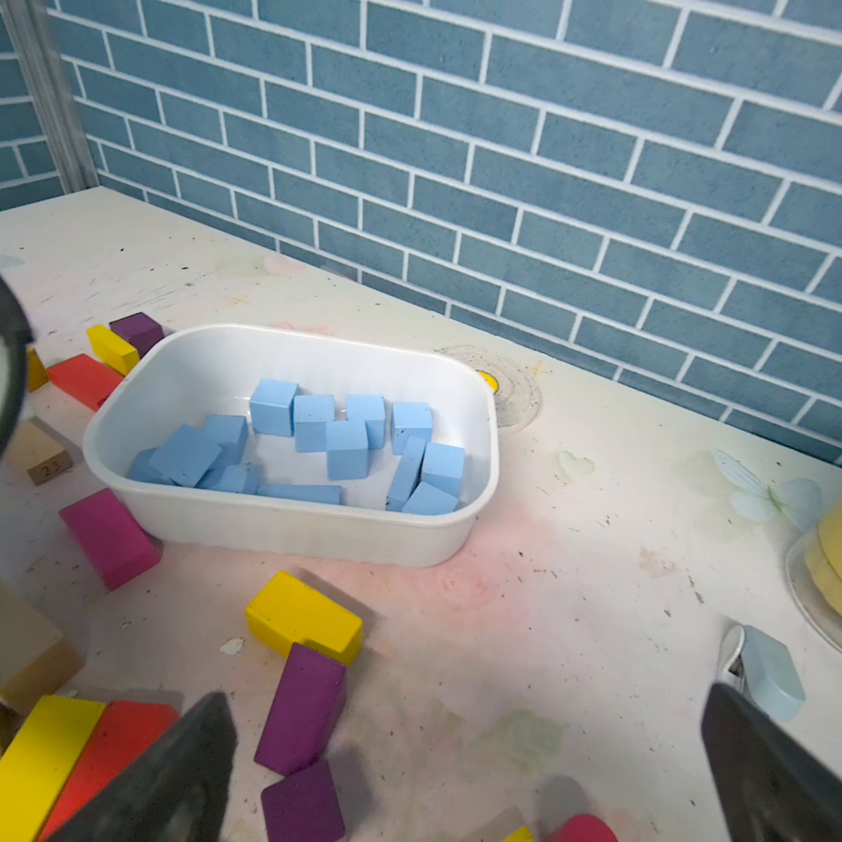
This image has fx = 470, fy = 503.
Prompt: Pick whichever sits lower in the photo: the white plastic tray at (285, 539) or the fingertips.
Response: the fingertips

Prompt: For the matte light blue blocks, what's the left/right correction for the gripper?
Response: left by 11.4 centimeters

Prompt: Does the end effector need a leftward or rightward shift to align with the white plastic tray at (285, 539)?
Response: left

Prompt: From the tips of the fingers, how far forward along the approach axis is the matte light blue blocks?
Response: 27.2 centimeters

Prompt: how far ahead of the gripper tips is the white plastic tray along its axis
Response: 17.8 centimeters

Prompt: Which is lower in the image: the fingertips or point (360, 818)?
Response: point (360, 818)

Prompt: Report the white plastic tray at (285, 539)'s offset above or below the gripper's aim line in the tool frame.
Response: down by 10.1 centimeters

